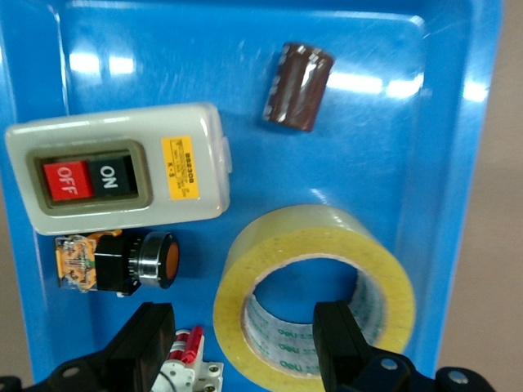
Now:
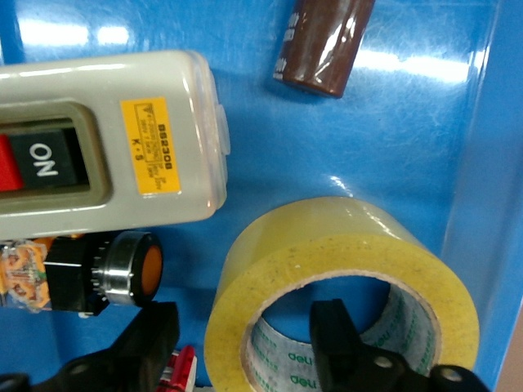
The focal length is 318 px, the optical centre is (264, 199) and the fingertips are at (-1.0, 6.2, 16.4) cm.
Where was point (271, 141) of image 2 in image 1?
[262, 163]
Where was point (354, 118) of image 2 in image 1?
[323, 145]
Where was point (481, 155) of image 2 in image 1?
[420, 172]
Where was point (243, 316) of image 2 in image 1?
[241, 288]
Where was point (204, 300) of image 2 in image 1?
[211, 287]
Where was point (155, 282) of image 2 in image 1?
[174, 271]
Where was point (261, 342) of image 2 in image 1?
[255, 318]
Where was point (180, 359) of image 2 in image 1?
[191, 335]
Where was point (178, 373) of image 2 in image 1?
[190, 345]
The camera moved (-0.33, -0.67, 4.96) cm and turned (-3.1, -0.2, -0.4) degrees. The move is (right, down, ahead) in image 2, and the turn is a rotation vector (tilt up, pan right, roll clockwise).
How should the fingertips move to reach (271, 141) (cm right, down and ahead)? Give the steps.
Match in image 1: (262, 163)
Lens distortion: small
Corrected for the turn = (262, 163) rotated by (3.1, 0.2, 0.4) degrees = (263, 145)
Disparity in x = 263 - 271 = -8 px, too small to triangulate
Depth ≈ 15.2 cm
Right of the camera = (x - centre x) * depth / focal length = (271 - 264) * 15.2 / 318 = 0.3 cm
Down from the camera = (y - centre y) * depth / focal length = (141 - 199) * 15.2 / 318 = -2.8 cm
Offset = (right, down, depth) - fingertips = (0.3, -2.8, 15.2) - (-1.0, 6.2, 16.4) = (1.3, -9.0, -1.2) cm
If I closed now, would that point be between the fingertips? no
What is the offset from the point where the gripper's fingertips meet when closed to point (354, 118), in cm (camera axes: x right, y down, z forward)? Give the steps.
Match in image 1: (323, 145)
Lens distortion: small
Corrected for the turn = (323, 145) rotated by (3.1, 0.2, 0.4) degrees = (325, 127)
Disparity in x = 325 - 354 = -29 px
Pixels from centre = 325 - 264 = 61 px
Depth = (focal length * move right - pixels from centre * move ahead) / disparity = (318 * (-0.33) - 61 * 4.96) / (-29) = (-104.94 - 302.56) / (-29) = -407.5 / (-29) = 14.1 cm
Right of the camera = (x - centre x) * depth / focal length = (354 - 264) * 14.1 / 318 = 4.0 cm
Down from the camera = (y - centre y) * depth / focal length = (118 - 199) * 14.1 / 318 = -3.6 cm
Offset = (right, down, depth) - fingertips = (4.0, -3.6, 14.1) - (-1.0, 6.2, 16.4) = (5.0, -9.8, -2.3) cm
If I closed now, would that point be between the fingertips? no
